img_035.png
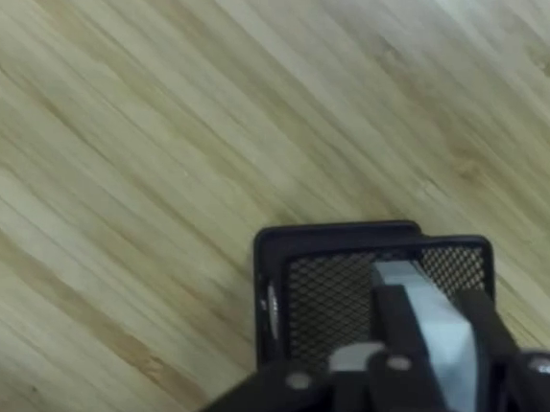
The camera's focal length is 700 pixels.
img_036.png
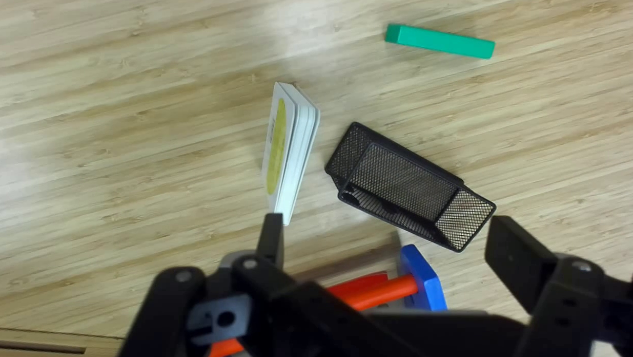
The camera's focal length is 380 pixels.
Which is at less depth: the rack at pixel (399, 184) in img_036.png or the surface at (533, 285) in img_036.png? the surface at (533, 285) in img_036.png
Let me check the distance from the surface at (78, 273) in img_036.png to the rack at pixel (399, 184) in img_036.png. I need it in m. 0.336 metres
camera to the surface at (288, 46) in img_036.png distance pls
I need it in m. 0.328 metres
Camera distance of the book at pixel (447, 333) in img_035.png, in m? 0.147 metres
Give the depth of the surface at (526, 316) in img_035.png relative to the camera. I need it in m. 0.254 metres
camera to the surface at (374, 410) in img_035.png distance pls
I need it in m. 0.110 metres
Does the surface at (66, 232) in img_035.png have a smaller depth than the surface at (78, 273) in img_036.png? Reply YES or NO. YES
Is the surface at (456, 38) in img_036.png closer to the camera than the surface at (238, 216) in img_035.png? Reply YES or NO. NO
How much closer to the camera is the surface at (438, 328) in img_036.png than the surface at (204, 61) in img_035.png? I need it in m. 0.139 metres
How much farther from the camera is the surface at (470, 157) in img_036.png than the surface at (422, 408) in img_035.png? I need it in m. 0.298 metres
